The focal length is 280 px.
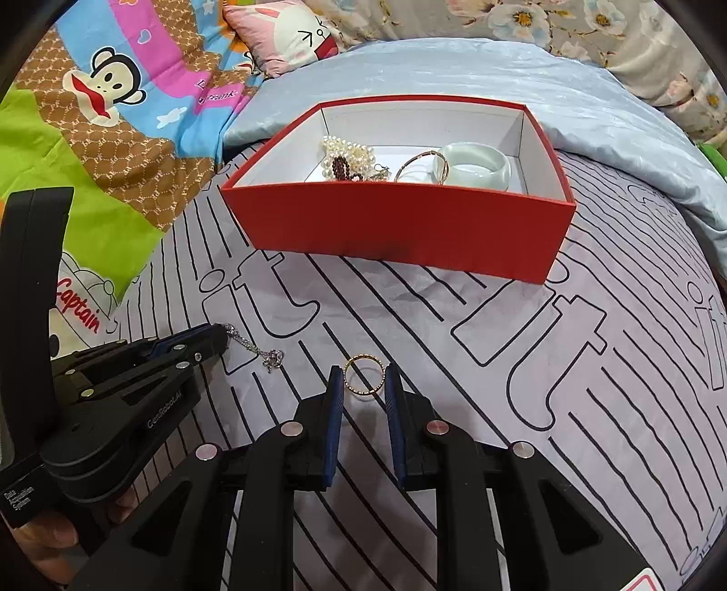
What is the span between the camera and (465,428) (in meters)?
0.128

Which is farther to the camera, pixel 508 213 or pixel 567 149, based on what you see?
pixel 567 149

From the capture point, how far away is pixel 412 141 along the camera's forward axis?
0.275 meters

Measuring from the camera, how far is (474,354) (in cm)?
14.7

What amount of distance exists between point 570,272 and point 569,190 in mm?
70

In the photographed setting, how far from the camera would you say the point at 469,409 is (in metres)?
0.132

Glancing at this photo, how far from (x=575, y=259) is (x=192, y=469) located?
23.9 cm

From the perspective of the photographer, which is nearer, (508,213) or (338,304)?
(508,213)

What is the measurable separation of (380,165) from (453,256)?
6.03 inches

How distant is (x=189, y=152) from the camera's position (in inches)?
14.29

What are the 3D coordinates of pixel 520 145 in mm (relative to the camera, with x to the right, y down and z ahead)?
(166, -172, 232)

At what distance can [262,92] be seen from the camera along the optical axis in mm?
494

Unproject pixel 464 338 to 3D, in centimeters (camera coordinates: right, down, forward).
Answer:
(5.6, 1.8, 15.3)

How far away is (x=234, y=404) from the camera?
6.15 inches

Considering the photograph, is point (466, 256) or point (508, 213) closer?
point (508, 213)

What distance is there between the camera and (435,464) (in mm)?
63

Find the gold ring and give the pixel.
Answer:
[364, 376]

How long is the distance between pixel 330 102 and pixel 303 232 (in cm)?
19.3
